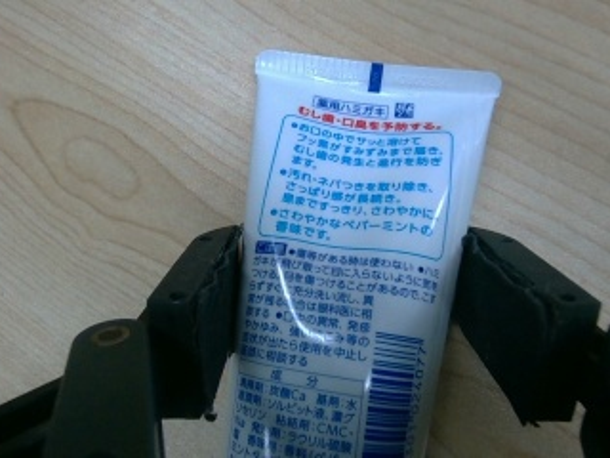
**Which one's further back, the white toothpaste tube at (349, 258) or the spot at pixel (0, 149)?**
the spot at pixel (0, 149)

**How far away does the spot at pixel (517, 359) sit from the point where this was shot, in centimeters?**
approx. 7.0 cm

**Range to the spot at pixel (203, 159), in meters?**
approx. 0.113 m

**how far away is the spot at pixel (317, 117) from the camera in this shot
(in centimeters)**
approx. 10.1 cm

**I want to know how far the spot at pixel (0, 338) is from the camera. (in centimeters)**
approx. 11.4 cm

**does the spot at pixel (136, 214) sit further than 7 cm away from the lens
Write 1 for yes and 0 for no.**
1

